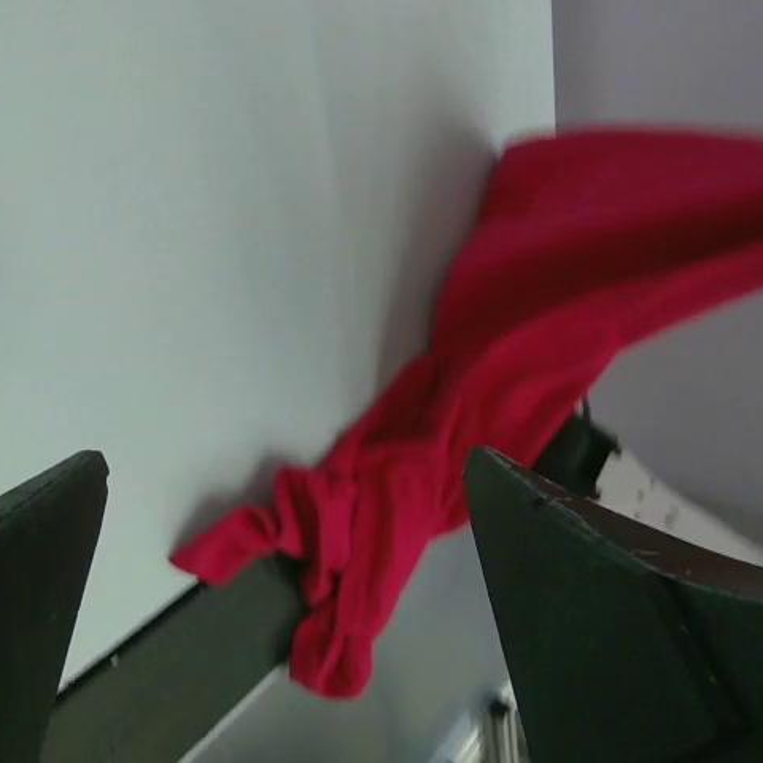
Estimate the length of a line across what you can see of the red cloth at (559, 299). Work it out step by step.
Real span ≈ 41.1 cm
Endpoints: (294, 555), (726, 139)
Span in the image = √((726 − 294)² + (555 − 139)²) = 600 px
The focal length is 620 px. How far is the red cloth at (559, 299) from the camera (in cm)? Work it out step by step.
Distance = focal length × real span ÷ span in the image = 620 × 41.1 ÷ 600 = 42.5 cm
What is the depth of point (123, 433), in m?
0.38
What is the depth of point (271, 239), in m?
0.43
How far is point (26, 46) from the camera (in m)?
0.30
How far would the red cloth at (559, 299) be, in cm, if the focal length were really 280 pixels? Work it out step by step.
Distance = focal length × real span ÷ span in the image = 280 × 41.1 ÷ 600 = 19.2 cm
